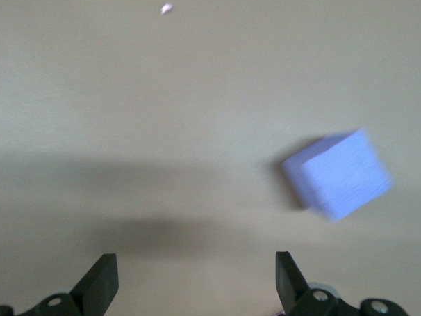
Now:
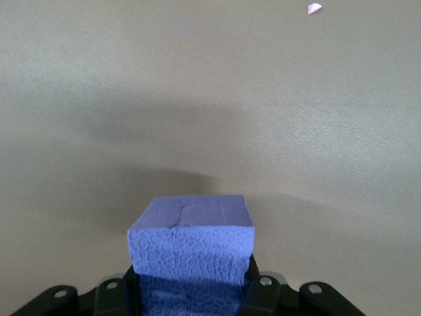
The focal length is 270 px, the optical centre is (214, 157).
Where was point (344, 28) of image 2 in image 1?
[188, 22]
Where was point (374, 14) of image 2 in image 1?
[208, 10]
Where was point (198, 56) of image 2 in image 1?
[78, 51]
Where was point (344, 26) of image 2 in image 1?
[188, 20]
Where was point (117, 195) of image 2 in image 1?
[17, 174]
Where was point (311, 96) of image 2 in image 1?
[171, 73]
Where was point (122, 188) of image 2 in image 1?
[22, 167]
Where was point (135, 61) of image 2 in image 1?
[25, 59]
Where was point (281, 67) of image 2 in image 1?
[144, 54]
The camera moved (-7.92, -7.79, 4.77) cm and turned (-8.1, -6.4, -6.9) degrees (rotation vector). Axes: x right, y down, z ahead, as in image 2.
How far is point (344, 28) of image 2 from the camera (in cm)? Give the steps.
In image 1: (188, 22)
Lens distortion: small
Corrected for the turn = (188, 22) rotated by (8.1, 6.4, 6.9) degrees = (238, -30)
Shift in x = 238 − 344 = -106 px
Pixels from centre = 238 − 214 = 24 px
Depth = (focal length × move right − pixels from centre × move ahead) / shift = (270 × (-7.92) − 24 × 4.77) / (-106) = (-2138.4 − 114.48) / (-106) = -2252.88 / (-106) = 21.3 cm
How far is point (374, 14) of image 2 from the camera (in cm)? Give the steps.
In image 1: (208, 10)
Lens distortion: small
Corrected for the turn = (208, 10) rotated by (8.1, 6.4, 6.9) degrees = (261, -43)
Shift in x = 261 − 374 = -113 px
Pixels from centre = 261 − 214 = 47 px
Depth = (focal length × move right − pixels from centre × move ahead) / shift = (270 × (-7.92) − 47 × 4.77) / (-113) = (-2138.4 − 224.19) / (-113) = -2362.59 / (-113) = 20.9 cm
